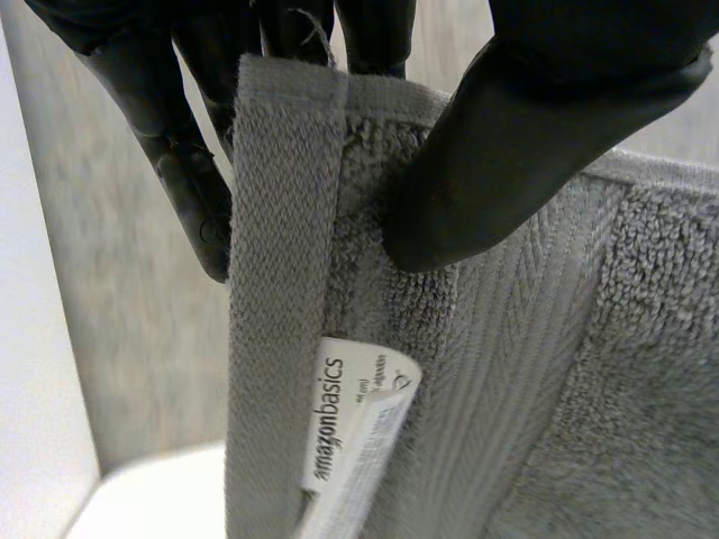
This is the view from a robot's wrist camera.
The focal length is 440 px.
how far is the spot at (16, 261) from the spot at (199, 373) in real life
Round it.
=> 27 centimetres
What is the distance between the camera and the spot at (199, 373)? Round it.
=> 65 centimetres
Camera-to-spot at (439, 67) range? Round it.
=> 68 centimetres
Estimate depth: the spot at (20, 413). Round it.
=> 47 centimetres
